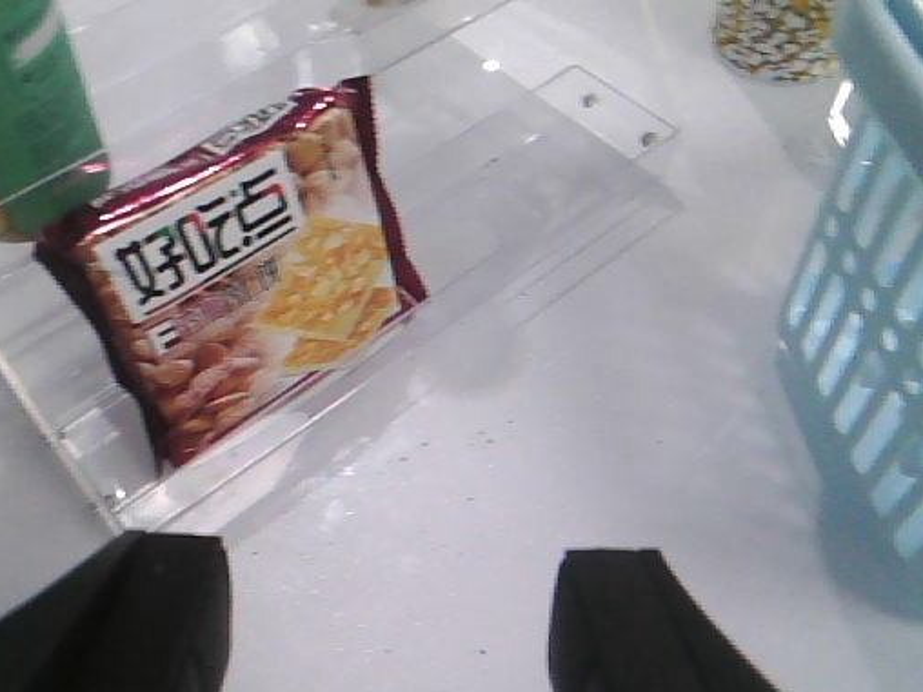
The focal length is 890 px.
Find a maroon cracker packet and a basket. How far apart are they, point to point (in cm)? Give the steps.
Maroon cracker packet: at (238, 273), depth ≈ 35.2 cm
Basket: at (880, 326), depth ≈ 32.9 cm
Difference in the image plane ≈ 24.1 cm
Depth difference = 35.2 - 32.9 = 2.3 cm
Distance = √(difference in the image plane² + depth difference²) = √(24.1² + 2.3²) = 24.2 cm
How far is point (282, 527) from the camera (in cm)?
38.7
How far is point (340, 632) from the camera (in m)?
0.361
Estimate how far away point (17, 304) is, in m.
0.462
